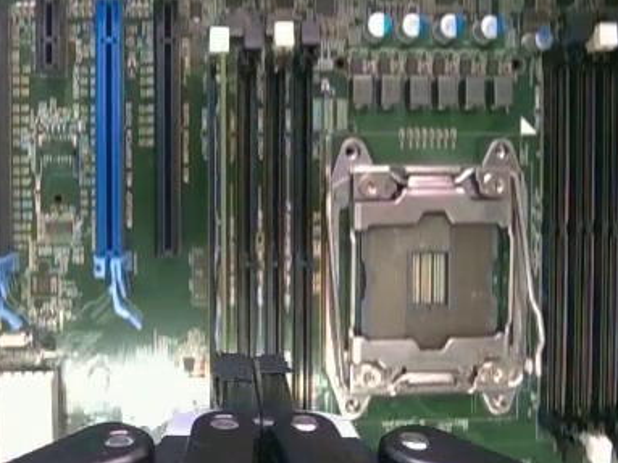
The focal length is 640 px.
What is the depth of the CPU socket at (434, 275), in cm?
23.7
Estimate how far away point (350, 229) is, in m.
0.23
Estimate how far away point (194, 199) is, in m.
0.23
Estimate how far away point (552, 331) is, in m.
0.24
